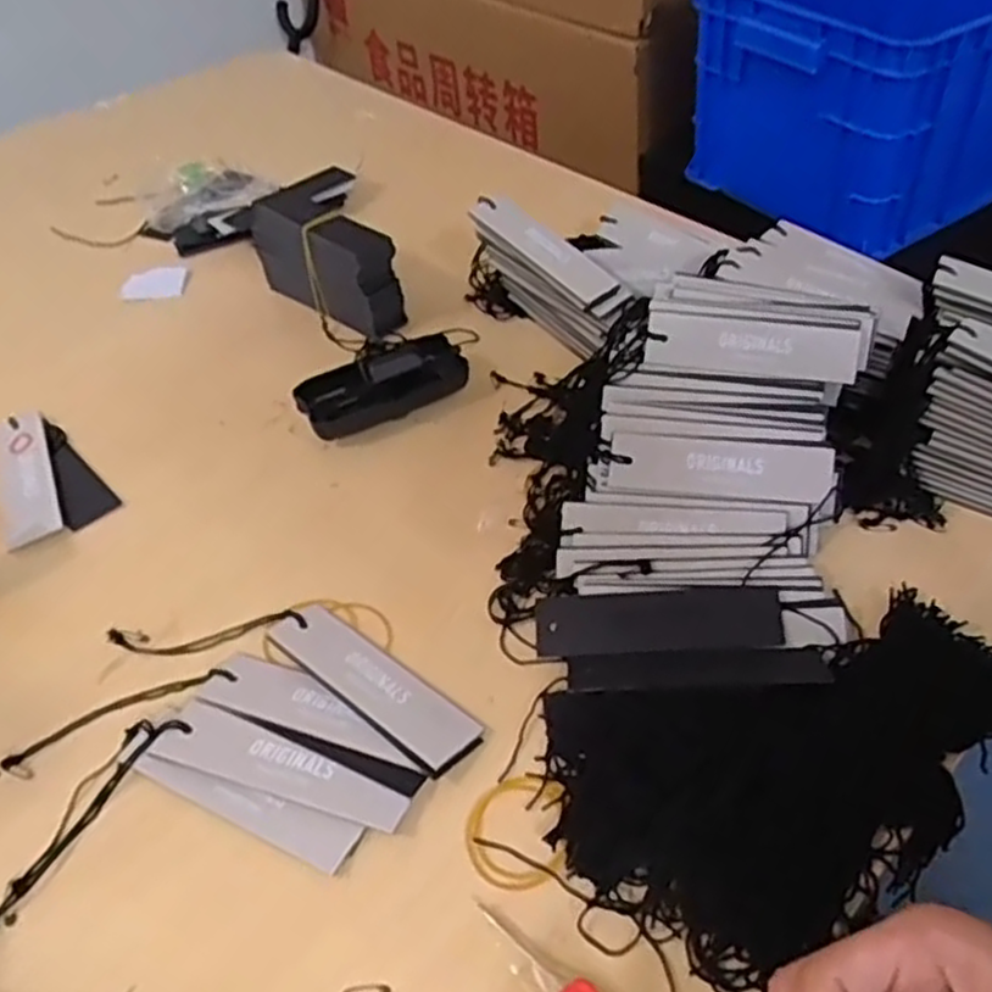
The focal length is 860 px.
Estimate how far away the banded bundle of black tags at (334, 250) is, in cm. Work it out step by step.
Opposite edges: (250, 217), (406, 317)
True size across the view ≈ 14.1 cm
Apparent size = √((406 − 250)² + (317 − 217)²) = 185 px
Depth = focal length × true size ÷ apparent size = 860 × 14.1 ÷ 185 = 65.5 cm
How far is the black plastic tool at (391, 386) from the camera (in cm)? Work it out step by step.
Opposite edges: (307, 420), (460, 349)
True size across the view ≈ 11.2 cm
Apparent size = √((460 − 307)² + (420 − 349)²) = 169 px
Depth = focal length × true size ÷ apparent size = 860 × 11.2 ÷ 169 = 57.0 cm
